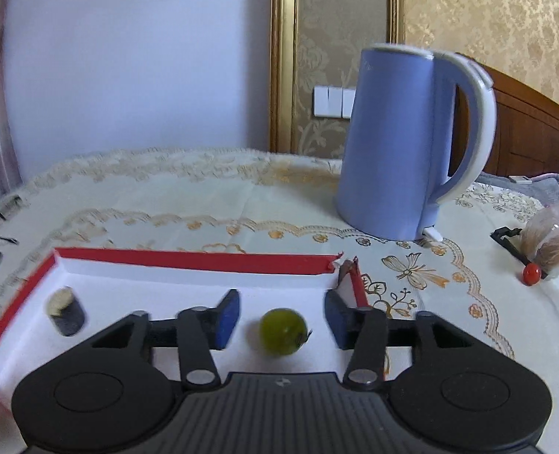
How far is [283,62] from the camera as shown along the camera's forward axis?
691 mm

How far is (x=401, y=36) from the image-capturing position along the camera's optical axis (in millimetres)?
644

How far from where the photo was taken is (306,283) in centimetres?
24.7

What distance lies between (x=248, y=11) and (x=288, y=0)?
163 millimetres

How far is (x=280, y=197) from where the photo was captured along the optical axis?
41.7 centimetres

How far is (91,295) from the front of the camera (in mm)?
227

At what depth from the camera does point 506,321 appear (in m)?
0.197

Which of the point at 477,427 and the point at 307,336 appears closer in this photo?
the point at 477,427

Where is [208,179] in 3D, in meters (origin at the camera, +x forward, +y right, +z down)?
(0.471, -0.125, -0.084)

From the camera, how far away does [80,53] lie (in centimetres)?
67.3

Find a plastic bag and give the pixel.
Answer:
[551, 242]

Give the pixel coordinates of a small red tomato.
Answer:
(532, 274)

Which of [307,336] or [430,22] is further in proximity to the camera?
[430,22]

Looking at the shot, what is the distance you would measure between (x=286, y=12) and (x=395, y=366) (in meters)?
0.838

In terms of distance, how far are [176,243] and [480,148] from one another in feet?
1.142

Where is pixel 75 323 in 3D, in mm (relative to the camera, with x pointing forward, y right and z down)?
(183, -180, 84)

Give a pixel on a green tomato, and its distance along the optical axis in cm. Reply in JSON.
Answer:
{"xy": [283, 331], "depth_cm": 17.8}

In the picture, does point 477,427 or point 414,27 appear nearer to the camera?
point 477,427

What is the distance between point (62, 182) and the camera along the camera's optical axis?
49.4 centimetres

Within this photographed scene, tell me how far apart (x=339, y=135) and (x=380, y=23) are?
0.404 metres

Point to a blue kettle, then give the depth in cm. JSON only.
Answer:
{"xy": [400, 146], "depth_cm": 27.4}
